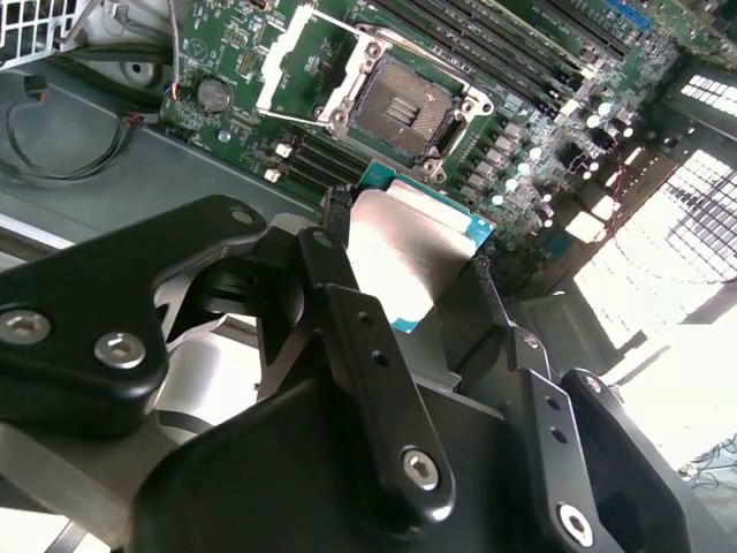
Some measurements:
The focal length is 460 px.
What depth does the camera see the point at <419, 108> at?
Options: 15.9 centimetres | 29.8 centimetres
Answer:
29.8 centimetres
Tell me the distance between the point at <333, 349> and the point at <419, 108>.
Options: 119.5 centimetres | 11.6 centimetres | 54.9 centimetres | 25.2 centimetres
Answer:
25.2 centimetres
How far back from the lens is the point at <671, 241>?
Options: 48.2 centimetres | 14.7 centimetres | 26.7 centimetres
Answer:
26.7 centimetres
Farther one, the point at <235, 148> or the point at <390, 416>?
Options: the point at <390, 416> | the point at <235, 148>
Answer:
the point at <235, 148>
